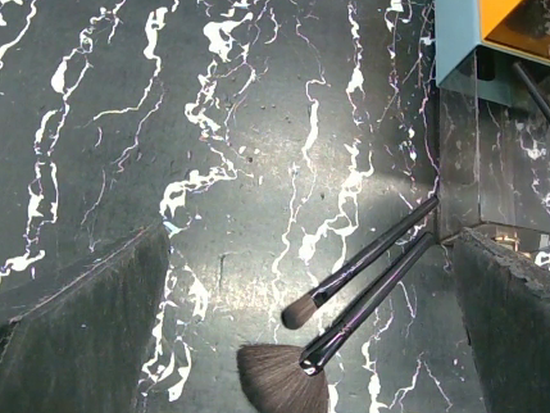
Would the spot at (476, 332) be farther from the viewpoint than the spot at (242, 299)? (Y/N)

N

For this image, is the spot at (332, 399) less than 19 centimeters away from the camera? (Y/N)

N

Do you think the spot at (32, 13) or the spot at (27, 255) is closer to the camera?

spot at (27, 255)

